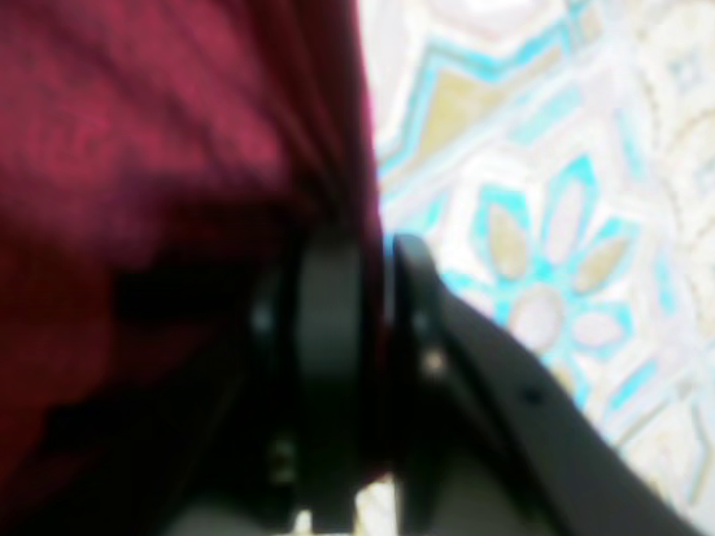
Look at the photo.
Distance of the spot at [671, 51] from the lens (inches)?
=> Around 6.6 in.
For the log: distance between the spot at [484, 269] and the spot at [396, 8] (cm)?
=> Estimated: 5.7 cm.
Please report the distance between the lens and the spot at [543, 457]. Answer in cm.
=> About 6.7 cm.
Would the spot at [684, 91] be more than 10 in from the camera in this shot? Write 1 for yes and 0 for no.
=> 0
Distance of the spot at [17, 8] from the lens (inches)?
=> It's roughly 3.9 in from the lens.
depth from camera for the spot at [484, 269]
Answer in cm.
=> Close to 15.8 cm.
